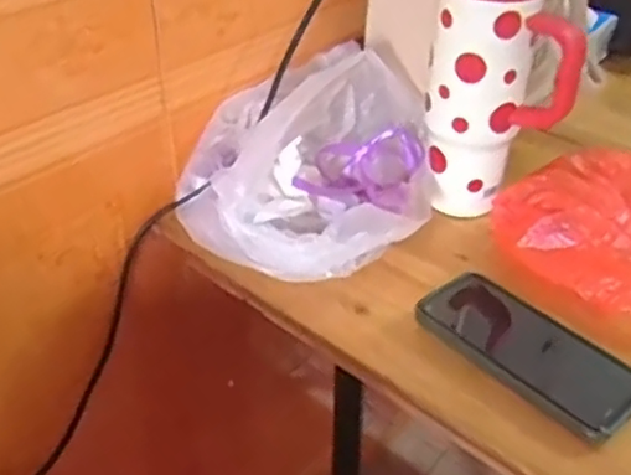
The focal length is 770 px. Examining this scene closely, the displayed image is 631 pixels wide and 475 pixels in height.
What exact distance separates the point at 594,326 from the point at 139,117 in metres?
0.41

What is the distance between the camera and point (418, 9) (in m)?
0.72

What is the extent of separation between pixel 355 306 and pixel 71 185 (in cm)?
25.1

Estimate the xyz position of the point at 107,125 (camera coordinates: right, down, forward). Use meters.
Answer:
(-0.171, -0.092, 0.640)

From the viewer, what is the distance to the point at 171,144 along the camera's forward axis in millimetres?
692

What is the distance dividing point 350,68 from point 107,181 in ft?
0.77

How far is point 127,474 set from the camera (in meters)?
0.91

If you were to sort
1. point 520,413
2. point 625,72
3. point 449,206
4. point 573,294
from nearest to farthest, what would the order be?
point 520,413 → point 573,294 → point 449,206 → point 625,72

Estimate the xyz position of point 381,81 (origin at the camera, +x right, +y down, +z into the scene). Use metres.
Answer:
(0.063, -0.149, 0.729)

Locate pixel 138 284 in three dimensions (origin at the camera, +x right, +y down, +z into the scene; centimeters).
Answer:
(-15.9, 4.2, 70.4)

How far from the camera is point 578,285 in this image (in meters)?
0.60

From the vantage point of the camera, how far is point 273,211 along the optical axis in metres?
0.65

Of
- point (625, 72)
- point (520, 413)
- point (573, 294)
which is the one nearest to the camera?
point (520, 413)

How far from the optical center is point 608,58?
0.98 m

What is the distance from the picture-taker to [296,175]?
0.65m

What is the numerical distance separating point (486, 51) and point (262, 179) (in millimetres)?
209

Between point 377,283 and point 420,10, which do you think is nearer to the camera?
point 377,283

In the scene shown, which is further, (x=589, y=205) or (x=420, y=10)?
(x=420, y=10)

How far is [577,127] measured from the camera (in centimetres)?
84.7

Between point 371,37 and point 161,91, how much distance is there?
0.24 meters

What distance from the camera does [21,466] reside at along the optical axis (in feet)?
2.32

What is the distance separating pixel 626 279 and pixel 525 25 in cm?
21.3

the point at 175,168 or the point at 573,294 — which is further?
the point at 175,168
